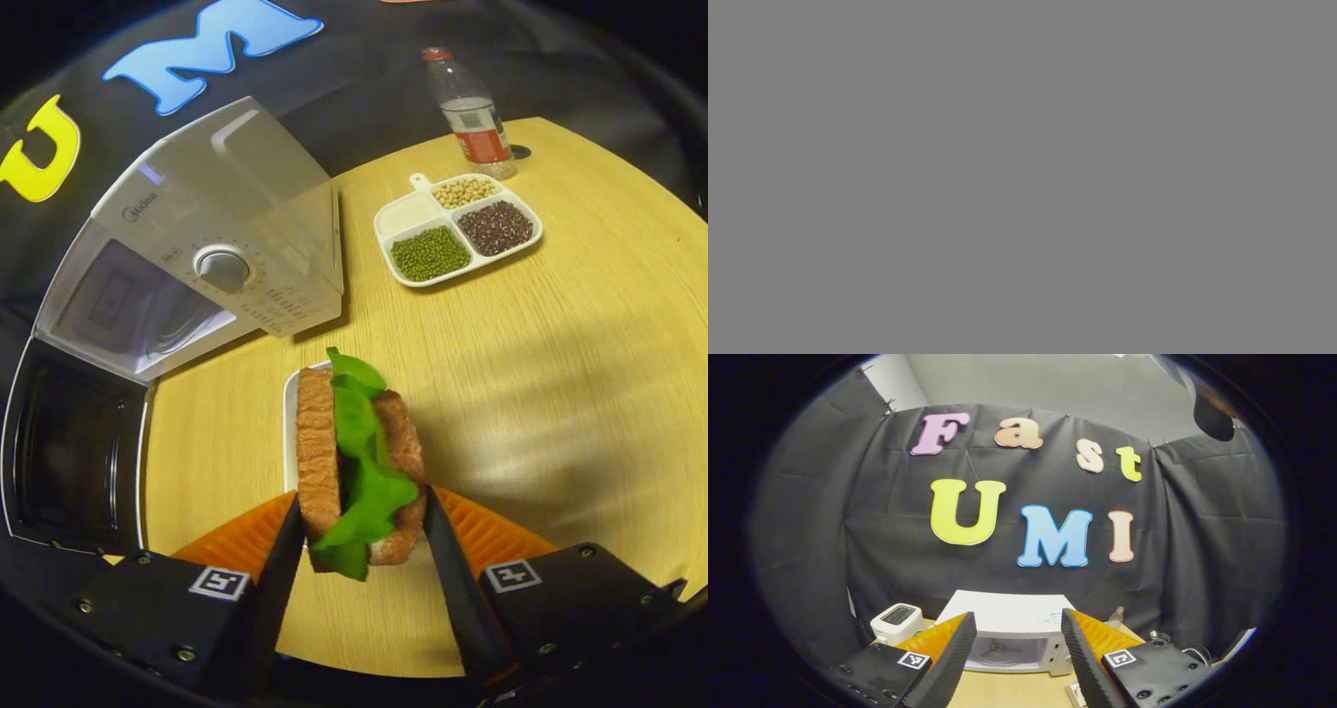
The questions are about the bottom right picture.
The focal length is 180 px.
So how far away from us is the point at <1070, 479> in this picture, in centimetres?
85.6 centimetres

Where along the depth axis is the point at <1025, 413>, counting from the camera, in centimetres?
84.3 centimetres

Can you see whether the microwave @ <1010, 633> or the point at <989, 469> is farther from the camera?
The point at <989, 469>

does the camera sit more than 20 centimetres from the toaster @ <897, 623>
Yep

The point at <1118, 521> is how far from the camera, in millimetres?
881 millimetres

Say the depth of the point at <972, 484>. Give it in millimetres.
788 millimetres

